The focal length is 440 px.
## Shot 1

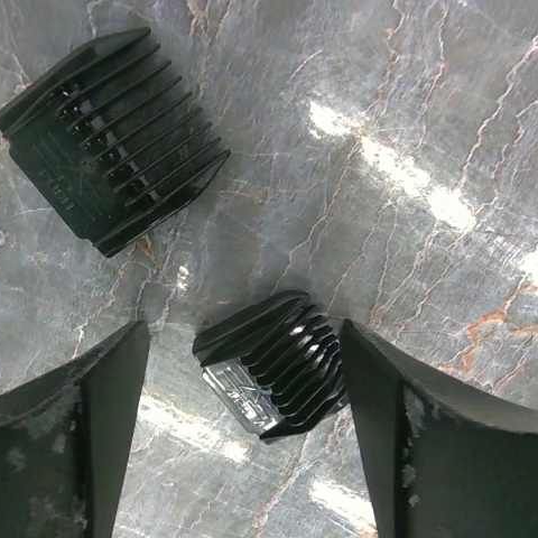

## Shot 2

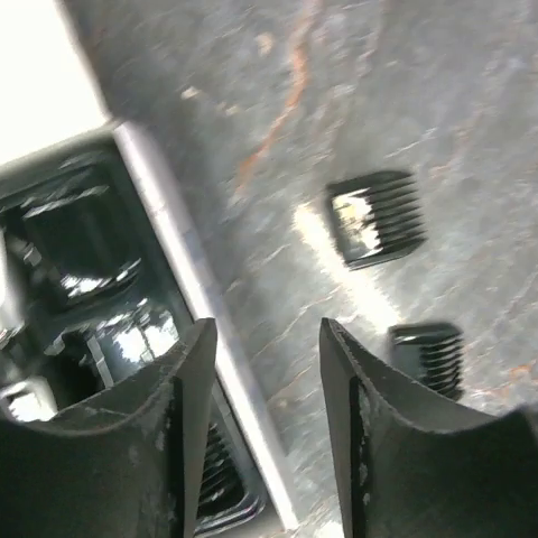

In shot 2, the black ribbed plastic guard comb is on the right.
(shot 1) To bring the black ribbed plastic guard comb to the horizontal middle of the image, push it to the right.
